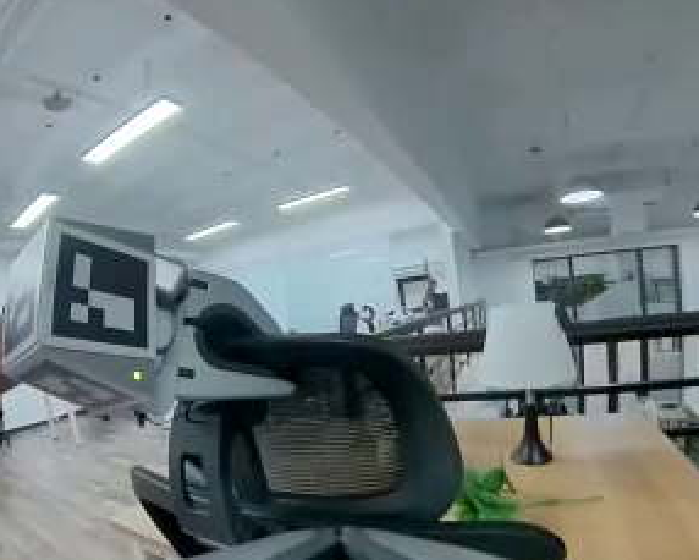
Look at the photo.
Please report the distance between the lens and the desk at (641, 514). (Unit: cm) 43.3 cm
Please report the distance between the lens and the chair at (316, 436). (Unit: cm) 26.8 cm
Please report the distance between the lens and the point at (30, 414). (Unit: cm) 399.7 cm
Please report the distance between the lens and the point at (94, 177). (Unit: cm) 436.1 cm
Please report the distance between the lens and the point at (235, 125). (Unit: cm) 403.8 cm
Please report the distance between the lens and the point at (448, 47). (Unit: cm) 291.1 cm
